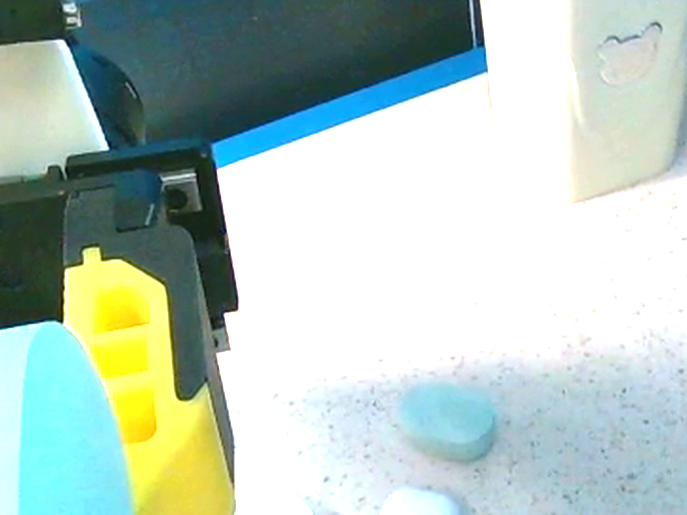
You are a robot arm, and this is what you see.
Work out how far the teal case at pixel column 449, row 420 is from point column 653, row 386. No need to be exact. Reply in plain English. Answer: The distance separating the teal case at pixel column 449, row 420 and point column 653, row 386 is roughly 5 inches.
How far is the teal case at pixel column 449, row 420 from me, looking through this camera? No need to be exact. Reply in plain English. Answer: Along the camera's viewing axis, the teal case at pixel column 449, row 420 is 17 inches out.
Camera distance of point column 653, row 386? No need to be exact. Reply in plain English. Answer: Seen from the camera, point column 653, row 386 lies at a depth of 18 inches.
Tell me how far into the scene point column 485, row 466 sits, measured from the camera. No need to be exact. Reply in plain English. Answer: Relative to the camera, point column 485, row 466 sits at a depth of 17 inches.
